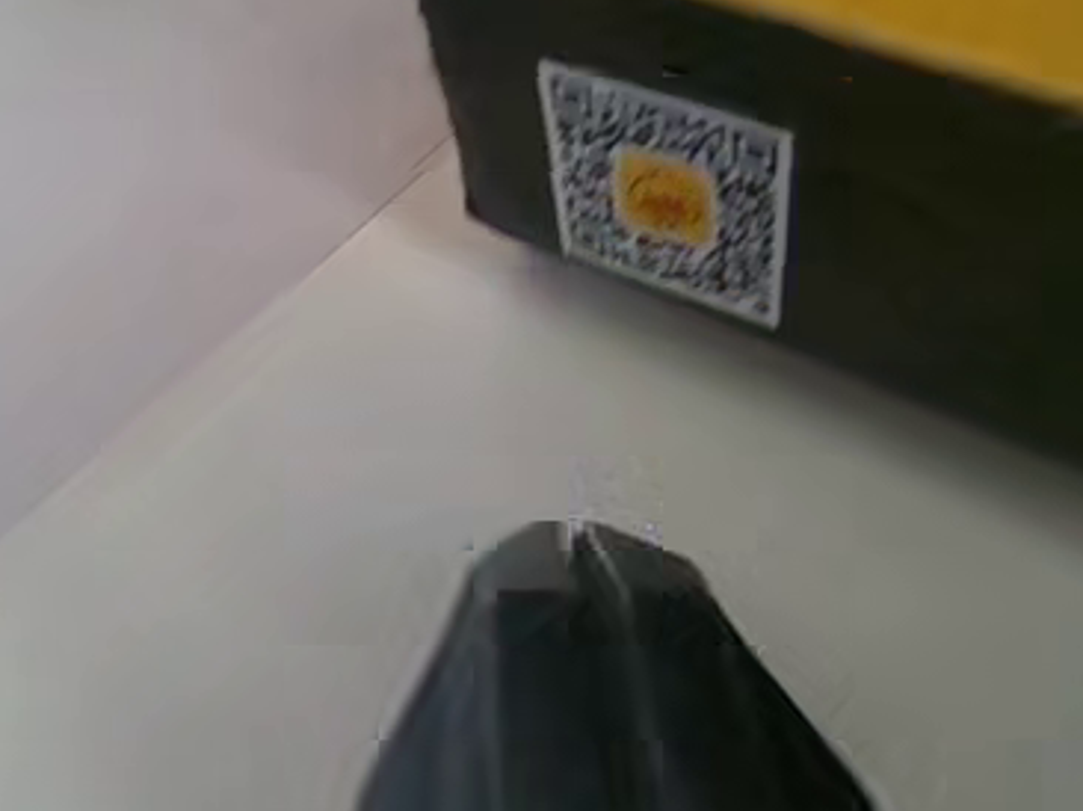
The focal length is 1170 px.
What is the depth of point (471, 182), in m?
0.123
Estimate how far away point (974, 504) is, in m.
0.113
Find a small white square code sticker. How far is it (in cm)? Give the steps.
Location: (667, 196)
Opposite edges: (549, 157), (786, 231)
Apparent size = √((786 − 549)² + (231 − 157)²) = 248 px
Physical size ≈ 2.5 cm
Depth = focal length × physical size / apparent size = 1170 × 2.5 / 248 = 11.8 cm
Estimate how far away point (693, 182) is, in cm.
10.8
